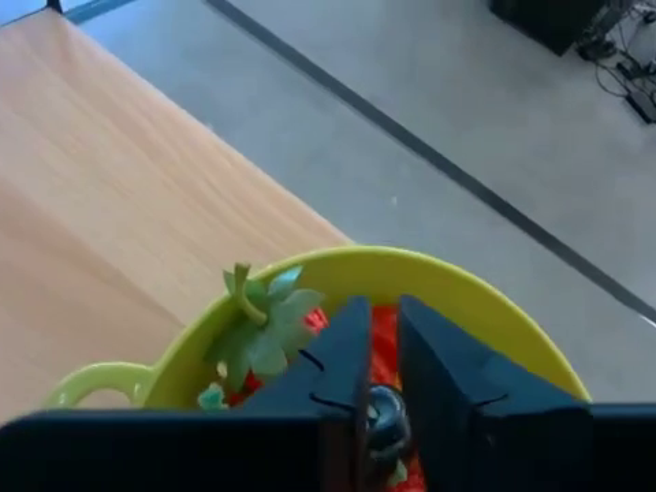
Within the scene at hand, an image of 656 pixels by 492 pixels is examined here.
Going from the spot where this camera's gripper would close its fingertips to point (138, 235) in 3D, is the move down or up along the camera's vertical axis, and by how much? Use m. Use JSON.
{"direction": "up", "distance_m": 0.023}

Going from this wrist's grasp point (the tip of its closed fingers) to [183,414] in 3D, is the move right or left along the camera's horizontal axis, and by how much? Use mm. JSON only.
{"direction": "left", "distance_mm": 28}

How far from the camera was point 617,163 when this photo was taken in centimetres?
193.6

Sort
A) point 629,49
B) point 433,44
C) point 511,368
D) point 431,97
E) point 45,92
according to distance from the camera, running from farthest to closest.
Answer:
point 629,49
point 433,44
point 431,97
point 45,92
point 511,368

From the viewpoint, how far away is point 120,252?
0.209 m

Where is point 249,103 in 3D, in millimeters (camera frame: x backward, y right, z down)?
(-1611, -280, -513)

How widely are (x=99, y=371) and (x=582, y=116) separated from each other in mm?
2382

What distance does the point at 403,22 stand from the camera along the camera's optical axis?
6.686 feet

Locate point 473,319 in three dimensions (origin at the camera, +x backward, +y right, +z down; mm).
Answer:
(-166, 55, 28)

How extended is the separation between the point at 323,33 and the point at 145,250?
1.893 m

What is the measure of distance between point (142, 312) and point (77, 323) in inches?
1.00

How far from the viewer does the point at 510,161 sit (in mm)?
1779

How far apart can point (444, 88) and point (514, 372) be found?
2.010 m

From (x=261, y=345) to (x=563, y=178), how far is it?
6.492 ft

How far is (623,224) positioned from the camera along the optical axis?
176.5 centimetres

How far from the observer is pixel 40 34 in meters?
0.256

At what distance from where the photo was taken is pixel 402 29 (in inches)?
79.27

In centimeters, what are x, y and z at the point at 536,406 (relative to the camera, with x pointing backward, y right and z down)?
(-5.6, 2.7, 2.1)

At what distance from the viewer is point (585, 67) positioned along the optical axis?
223.3cm

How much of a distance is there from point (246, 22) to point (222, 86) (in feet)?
1.256

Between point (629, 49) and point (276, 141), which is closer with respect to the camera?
point (276, 141)

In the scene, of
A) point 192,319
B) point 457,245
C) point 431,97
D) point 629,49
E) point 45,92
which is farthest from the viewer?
point 629,49

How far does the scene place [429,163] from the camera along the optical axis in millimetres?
1674

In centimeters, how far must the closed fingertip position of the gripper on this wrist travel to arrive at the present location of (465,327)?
7.1

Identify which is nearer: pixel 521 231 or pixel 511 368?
pixel 511 368

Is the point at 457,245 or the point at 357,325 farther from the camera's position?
the point at 457,245

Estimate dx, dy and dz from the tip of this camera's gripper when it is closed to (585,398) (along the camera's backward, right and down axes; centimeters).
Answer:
(-3.8, 7.2, 3.4)
